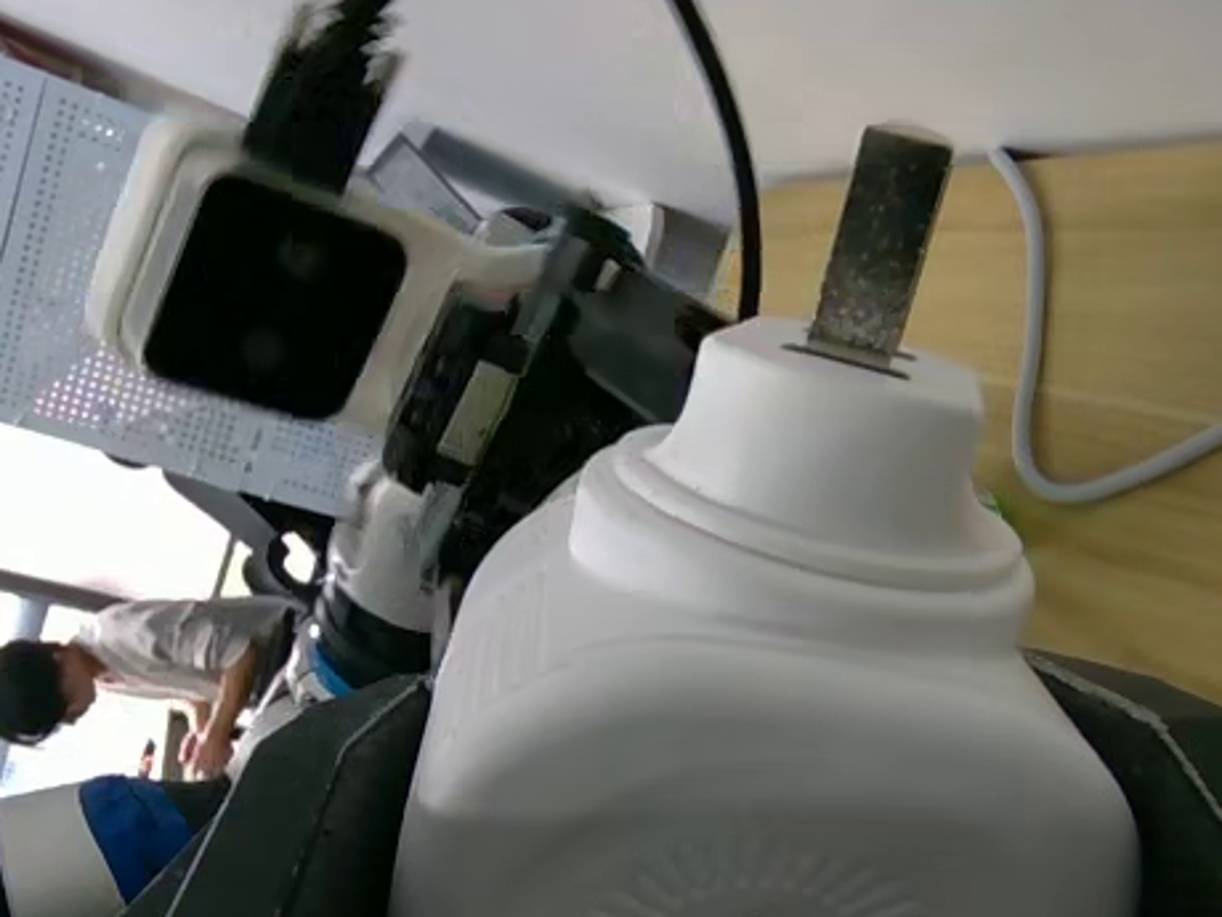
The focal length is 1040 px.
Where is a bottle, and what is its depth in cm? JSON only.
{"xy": [766, 894], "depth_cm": 7.6}
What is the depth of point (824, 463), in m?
0.072
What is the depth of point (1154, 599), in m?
0.350
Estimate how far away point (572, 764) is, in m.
0.069
